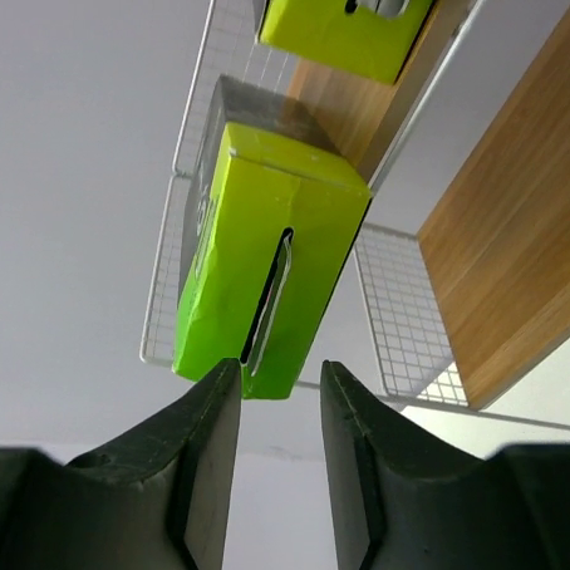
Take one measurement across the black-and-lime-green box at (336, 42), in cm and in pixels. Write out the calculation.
Real size ~ 5.3 cm
Edge pixels: (260, 42), (413, 42)
Size in the image = 413 - 260 = 153 px
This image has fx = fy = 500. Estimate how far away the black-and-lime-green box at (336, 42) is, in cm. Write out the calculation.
Depth = focal length * real size / size in the image = 500 * 5.3 / 153 = 17.3 cm
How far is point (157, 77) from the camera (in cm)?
41.8
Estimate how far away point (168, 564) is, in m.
0.063
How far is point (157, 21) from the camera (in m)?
0.384
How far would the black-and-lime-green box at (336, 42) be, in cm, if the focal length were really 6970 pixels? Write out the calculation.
Depth = focal length * real size / size in the image = 6970 * 5.3 / 153 = 241.4 cm
